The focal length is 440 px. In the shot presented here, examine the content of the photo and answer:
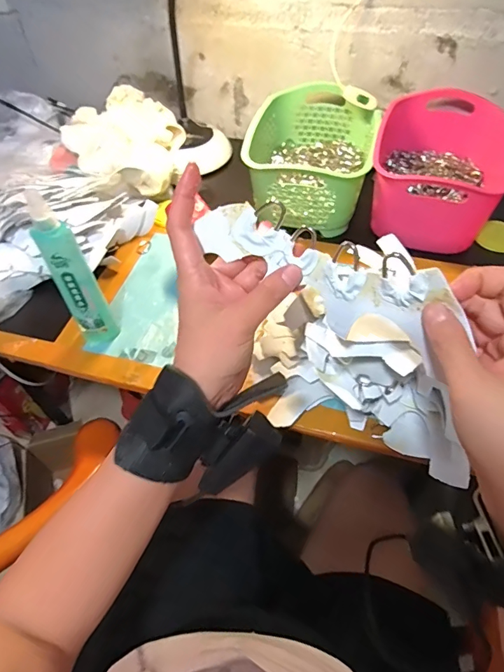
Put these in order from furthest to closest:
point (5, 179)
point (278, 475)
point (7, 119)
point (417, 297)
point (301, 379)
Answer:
point (278, 475), point (7, 119), point (5, 179), point (301, 379), point (417, 297)

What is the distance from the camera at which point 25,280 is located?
25.44 inches

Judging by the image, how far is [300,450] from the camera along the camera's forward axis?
1.247 m

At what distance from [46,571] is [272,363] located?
315 millimetres

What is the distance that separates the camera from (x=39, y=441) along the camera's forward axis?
116.0cm

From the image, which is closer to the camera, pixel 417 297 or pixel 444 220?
pixel 417 297

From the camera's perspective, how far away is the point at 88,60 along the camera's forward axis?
87.1 cm

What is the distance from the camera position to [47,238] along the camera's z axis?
463mm

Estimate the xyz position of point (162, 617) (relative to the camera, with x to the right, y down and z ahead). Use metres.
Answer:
(-0.101, 0.320, 0.498)

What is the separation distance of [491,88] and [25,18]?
0.858 meters

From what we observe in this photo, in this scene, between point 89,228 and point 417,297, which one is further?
point 89,228

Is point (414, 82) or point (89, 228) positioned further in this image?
point (414, 82)

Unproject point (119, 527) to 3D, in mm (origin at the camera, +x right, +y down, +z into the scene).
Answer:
(-93, 135, 310)

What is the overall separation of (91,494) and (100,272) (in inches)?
17.35

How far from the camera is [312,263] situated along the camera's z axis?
0.971 ft

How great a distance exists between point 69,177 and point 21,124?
30.6 cm

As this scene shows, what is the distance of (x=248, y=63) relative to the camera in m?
0.782

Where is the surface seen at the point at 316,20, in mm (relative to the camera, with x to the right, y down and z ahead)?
(103, -504, 692)

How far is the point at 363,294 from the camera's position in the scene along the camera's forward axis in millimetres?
283

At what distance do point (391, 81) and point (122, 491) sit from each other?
0.761 m

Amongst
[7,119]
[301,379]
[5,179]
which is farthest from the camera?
[7,119]

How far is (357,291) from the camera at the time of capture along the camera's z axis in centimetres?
28.2

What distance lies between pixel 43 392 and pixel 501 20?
4.715 ft
